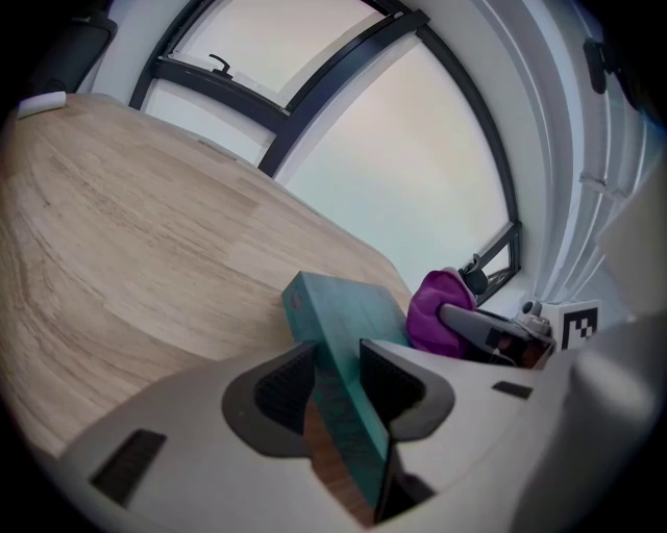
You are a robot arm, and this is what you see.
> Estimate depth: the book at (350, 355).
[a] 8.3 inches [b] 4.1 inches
b
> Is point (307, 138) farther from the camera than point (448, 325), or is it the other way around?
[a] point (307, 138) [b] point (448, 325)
a
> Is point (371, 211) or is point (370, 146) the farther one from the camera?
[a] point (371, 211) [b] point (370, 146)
a
